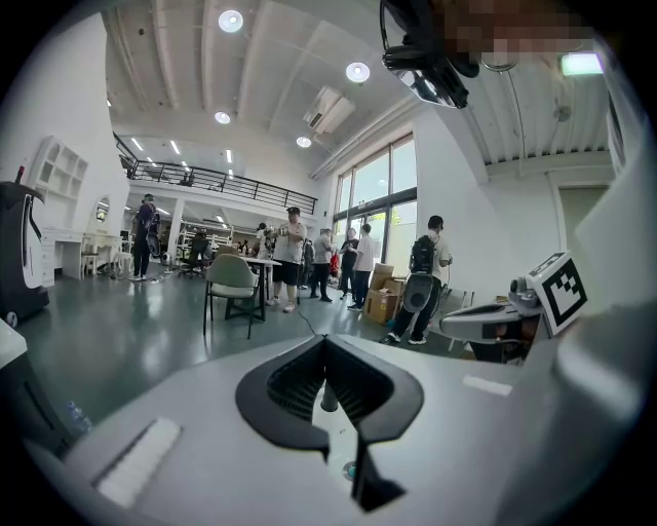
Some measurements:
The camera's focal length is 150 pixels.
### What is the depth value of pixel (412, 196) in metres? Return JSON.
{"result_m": 3.22}

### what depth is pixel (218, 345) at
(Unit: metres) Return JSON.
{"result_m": 1.09}

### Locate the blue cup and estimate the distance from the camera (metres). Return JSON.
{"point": null, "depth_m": null}

